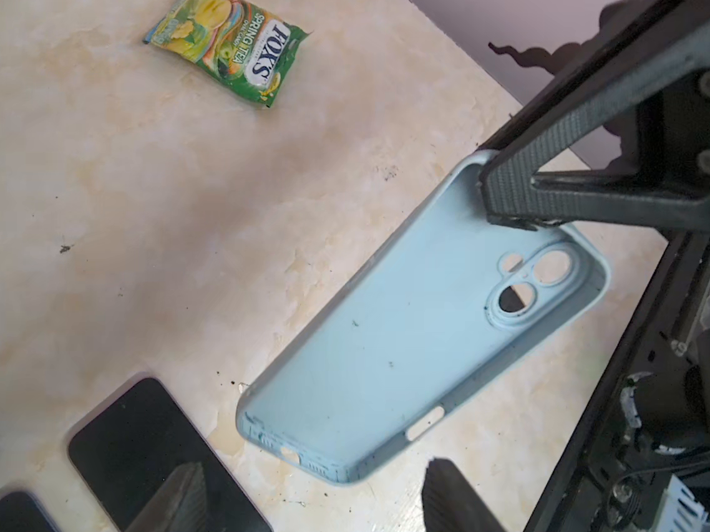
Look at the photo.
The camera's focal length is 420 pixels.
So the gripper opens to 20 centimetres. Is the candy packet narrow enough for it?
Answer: yes
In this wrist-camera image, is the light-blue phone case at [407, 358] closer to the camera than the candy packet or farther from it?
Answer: closer
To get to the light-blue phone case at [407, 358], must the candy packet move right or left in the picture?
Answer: right
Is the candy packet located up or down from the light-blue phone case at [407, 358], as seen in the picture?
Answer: up
